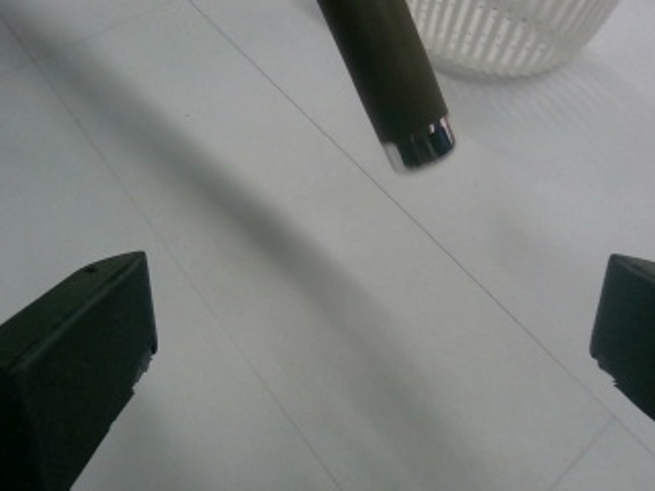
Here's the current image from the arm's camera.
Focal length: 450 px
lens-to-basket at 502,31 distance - 21.1 centimeters.
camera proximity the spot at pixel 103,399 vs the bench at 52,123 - The spot at pixel 103,399.
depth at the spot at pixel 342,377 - 16.6 centimeters.
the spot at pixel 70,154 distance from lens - 21.0 centimeters.
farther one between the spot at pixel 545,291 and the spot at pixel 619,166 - The spot at pixel 619,166.
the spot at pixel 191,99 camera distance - 22.8 centimeters.
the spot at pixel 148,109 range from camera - 22.4 centimeters.
